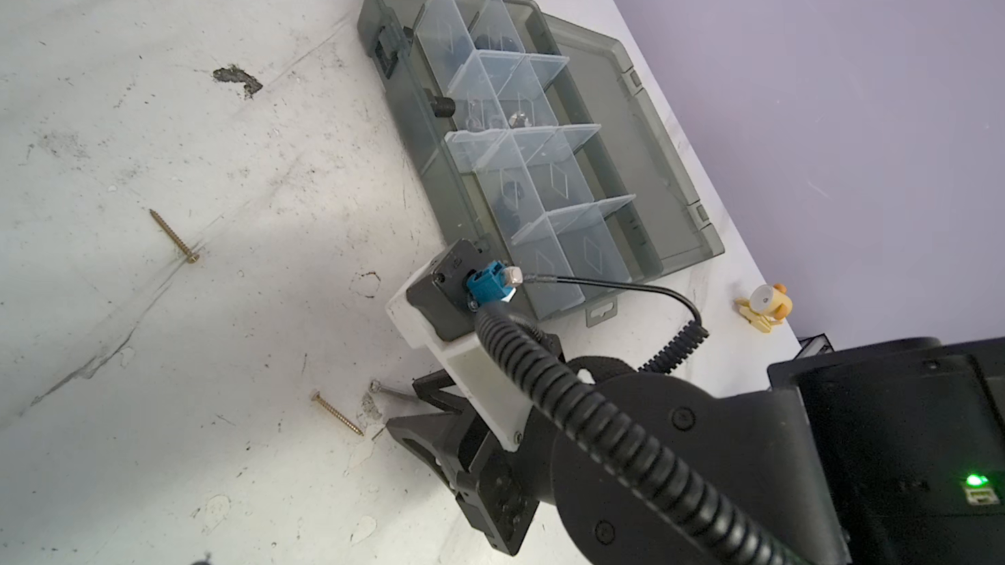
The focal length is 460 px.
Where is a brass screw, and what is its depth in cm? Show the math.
Position in the image: (192, 256)
Edges: (150, 214), (195, 261)
Size in the image = sqrt((195 - 150)^2 + (261 - 214)^2) = 65 px
Real size ≈ 3.7 cm
Distance = focal length * real size / size in the image = 460 * 3.7 / 65 = 26.2 cm
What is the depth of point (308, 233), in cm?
32.8
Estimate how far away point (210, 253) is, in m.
0.29
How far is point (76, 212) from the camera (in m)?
0.26
